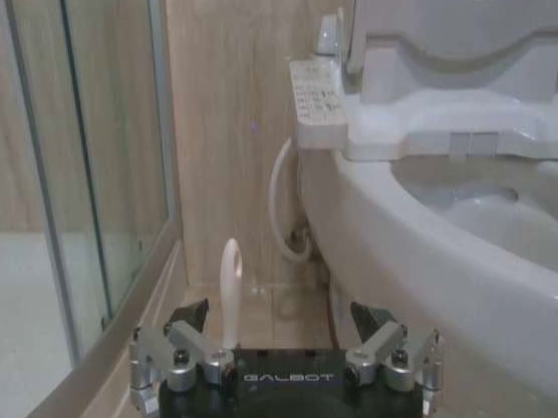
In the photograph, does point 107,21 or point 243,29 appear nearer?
point 107,21

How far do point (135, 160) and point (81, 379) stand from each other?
16.12 inches

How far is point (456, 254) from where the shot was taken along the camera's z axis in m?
0.32

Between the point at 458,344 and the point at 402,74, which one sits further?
the point at 402,74

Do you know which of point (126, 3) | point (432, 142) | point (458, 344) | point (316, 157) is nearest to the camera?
point (458, 344)

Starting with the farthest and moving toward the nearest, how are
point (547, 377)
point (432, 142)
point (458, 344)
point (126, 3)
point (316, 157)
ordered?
point (126, 3)
point (316, 157)
point (432, 142)
point (458, 344)
point (547, 377)

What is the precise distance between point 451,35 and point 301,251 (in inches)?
21.07

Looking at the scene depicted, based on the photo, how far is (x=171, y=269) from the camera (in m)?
0.94

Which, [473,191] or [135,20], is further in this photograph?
[135,20]

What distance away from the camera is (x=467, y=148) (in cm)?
56.1

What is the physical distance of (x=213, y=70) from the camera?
86.6 centimetres

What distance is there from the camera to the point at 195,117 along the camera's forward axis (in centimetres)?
89.2

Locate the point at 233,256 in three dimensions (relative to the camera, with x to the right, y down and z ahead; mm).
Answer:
(-53, 40, 368)

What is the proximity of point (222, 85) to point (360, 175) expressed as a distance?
517mm

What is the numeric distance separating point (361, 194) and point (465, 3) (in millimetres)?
293

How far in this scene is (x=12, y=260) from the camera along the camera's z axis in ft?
2.70

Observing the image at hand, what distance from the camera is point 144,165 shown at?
33.17 inches

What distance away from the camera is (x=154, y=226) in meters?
0.90

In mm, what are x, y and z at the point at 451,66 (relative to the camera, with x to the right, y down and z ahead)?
(293, -183, 562)

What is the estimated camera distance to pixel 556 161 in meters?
0.53

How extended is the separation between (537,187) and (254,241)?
26.55 inches

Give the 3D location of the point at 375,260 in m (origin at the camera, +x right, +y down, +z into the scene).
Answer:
(0.124, 0.049, 0.422)

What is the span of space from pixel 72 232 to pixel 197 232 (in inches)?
17.59
